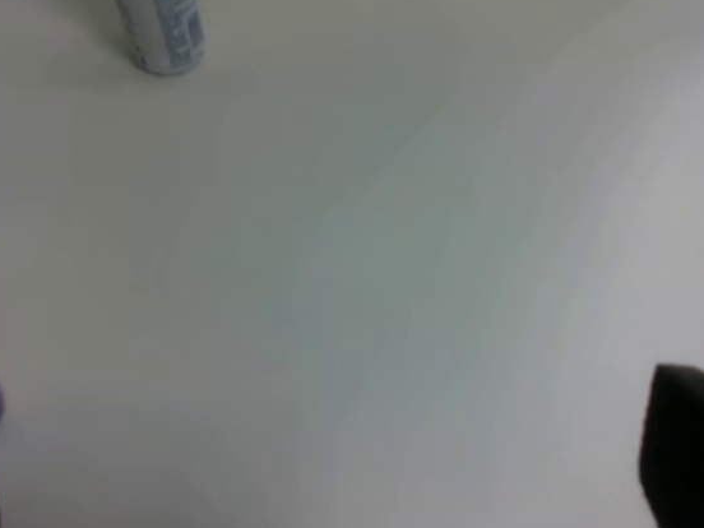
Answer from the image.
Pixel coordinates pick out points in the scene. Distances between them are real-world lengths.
the point at [52, 286] distance from the point at [450, 361]: 21.9 cm
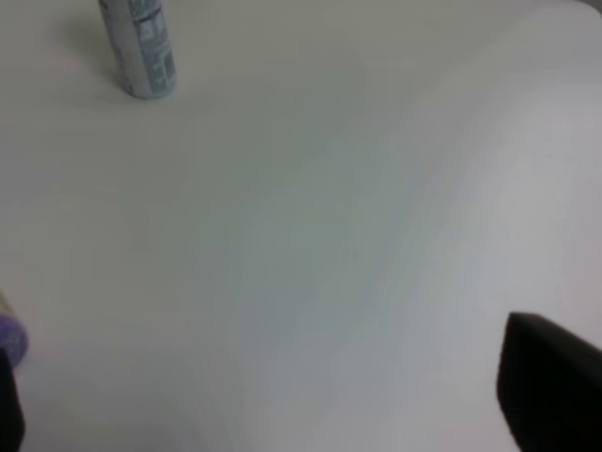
the point at [474, 186] distance from the point at [272, 272]: 18.2 cm
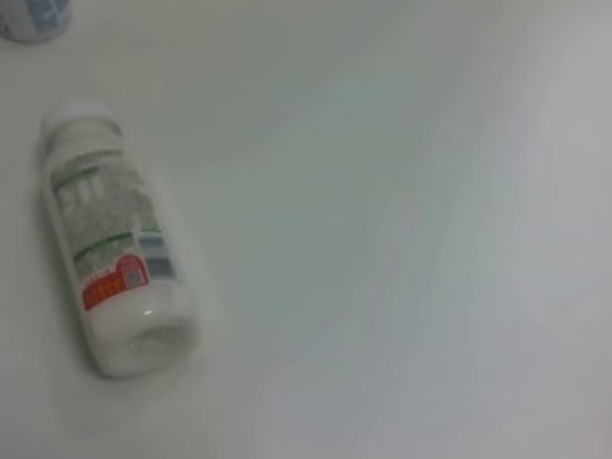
the point at [528, 422] distance from the point at [329, 188]: 16.4 cm
